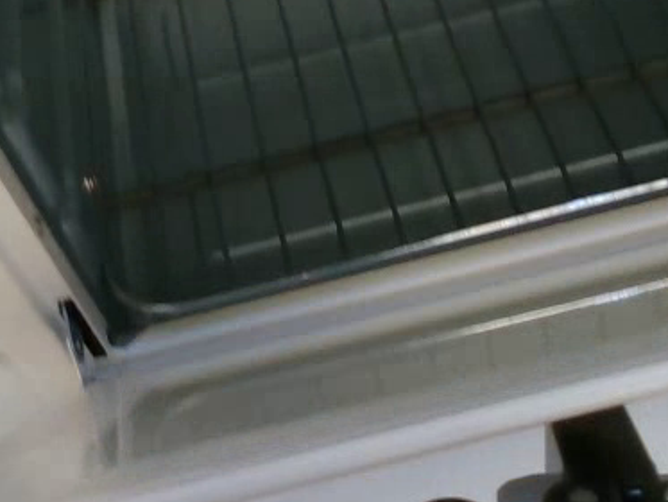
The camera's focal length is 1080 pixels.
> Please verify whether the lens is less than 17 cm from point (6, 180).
No
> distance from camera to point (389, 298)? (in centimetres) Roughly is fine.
About 38 cm
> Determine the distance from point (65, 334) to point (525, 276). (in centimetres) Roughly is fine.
About 16 cm
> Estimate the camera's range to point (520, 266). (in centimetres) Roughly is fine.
About 38 cm
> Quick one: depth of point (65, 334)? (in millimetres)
About 371 mm
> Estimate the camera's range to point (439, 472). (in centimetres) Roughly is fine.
About 42 cm
